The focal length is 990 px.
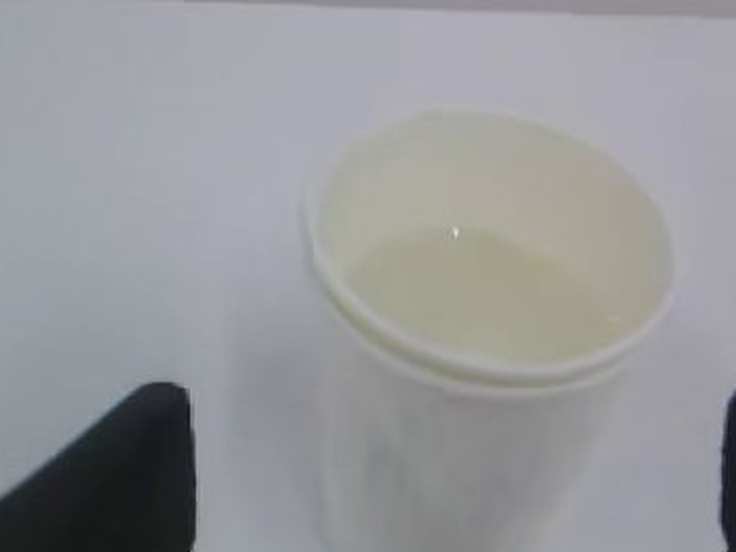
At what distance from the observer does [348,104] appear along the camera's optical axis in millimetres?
343

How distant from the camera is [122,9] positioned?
1.241ft

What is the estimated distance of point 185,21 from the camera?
376mm

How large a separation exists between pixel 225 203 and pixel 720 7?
0.927 ft

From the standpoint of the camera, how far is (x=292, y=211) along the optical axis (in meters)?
0.298

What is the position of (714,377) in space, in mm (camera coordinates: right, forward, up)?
(92, 260, -27)

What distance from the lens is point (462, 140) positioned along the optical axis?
201mm

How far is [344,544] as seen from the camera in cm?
21.1

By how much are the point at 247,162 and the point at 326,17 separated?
0.101 meters

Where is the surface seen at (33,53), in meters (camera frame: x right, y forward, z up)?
(-0.115, 0.350, 0.077)

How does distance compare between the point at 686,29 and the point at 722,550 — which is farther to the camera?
the point at 686,29

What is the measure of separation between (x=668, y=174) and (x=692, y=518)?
0.445 feet

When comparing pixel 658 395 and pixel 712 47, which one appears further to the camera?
pixel 712 47

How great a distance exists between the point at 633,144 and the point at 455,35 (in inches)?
3.53

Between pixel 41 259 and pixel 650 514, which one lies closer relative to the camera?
pixel 650 514

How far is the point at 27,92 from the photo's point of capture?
1.093 ft

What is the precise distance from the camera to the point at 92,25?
368 mm
